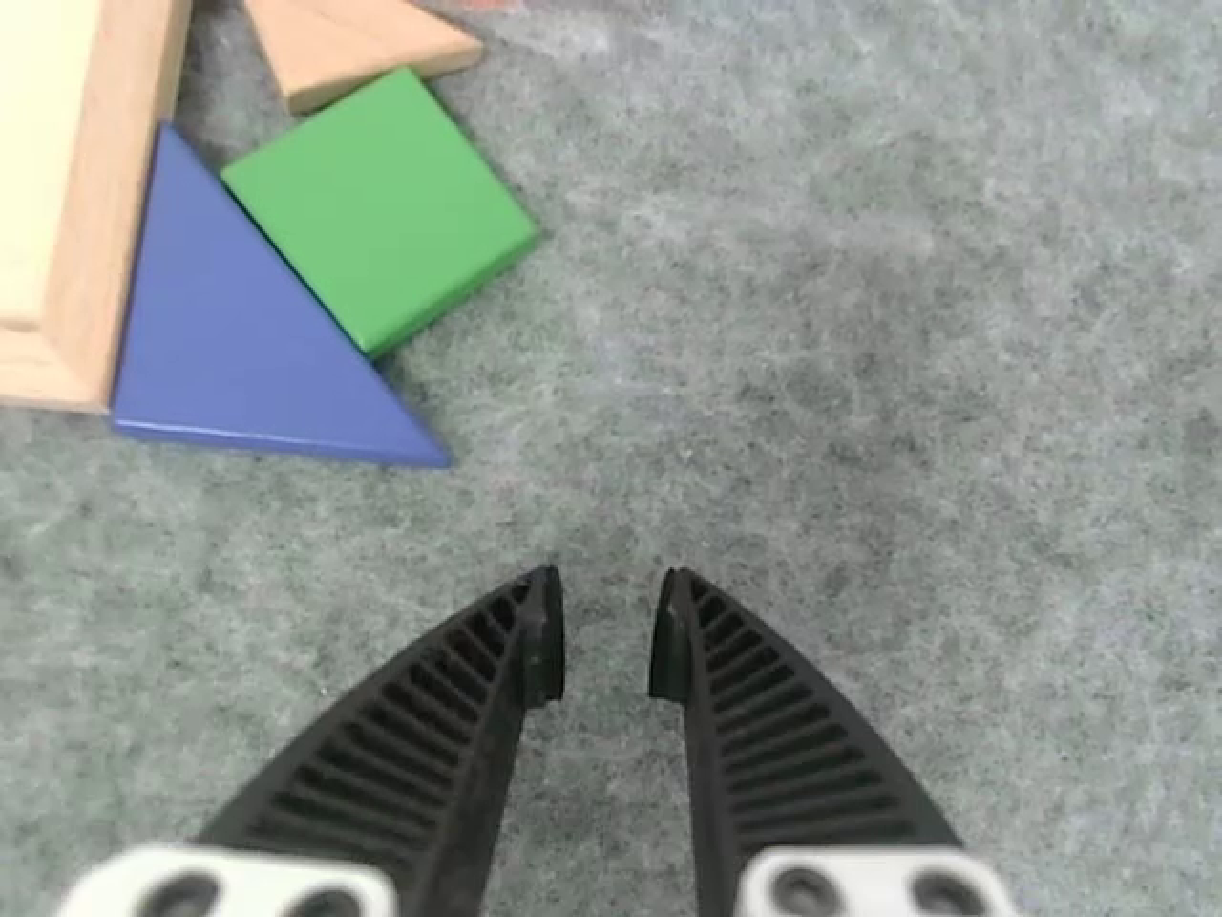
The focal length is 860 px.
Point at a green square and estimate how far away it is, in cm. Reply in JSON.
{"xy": [377, 201], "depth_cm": 13.7}
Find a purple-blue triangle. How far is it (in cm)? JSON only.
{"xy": [239, 342], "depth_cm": 12.8}
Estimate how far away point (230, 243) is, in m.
0.130
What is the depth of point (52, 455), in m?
0.131
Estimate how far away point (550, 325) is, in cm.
15.1
